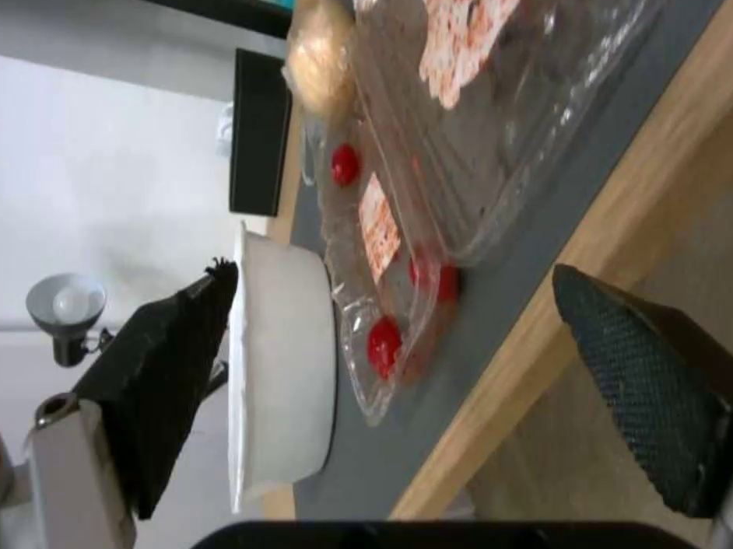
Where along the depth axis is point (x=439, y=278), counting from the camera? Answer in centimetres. 19.4 centimetres, roughly.
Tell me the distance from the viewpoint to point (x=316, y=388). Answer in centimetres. Maybe 35.6 centimetres.
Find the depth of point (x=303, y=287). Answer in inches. Roughly 15.1 inches from the viewpoint.
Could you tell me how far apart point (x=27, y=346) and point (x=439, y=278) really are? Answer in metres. My estimate is 1.190 metres.
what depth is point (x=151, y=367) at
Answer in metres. 0.080 metres, roughly.
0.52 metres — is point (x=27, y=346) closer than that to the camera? No.
